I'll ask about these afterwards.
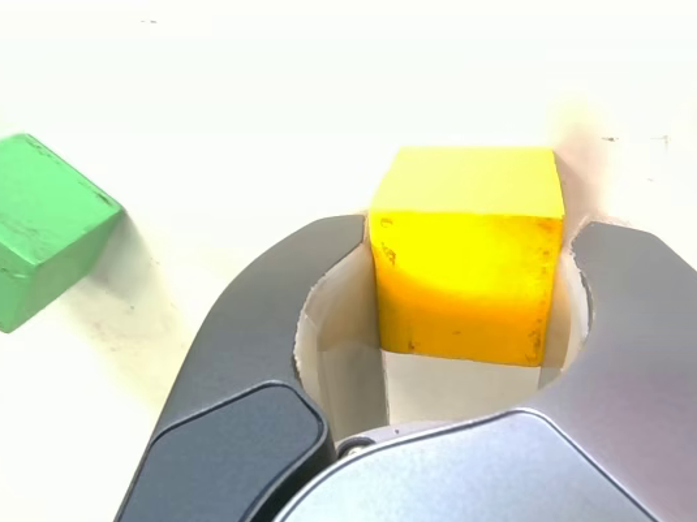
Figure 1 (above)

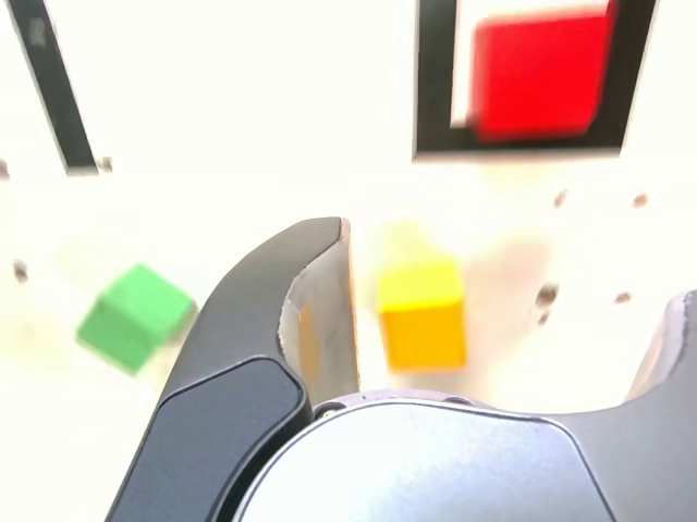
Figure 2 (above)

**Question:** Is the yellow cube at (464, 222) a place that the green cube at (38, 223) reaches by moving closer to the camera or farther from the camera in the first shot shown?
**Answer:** closer

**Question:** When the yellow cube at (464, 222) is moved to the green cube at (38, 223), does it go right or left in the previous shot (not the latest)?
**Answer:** left

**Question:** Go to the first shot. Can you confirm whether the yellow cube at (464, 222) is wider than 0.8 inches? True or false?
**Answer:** true

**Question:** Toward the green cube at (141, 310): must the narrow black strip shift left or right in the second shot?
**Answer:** right

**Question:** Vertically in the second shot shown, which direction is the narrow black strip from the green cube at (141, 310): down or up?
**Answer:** up

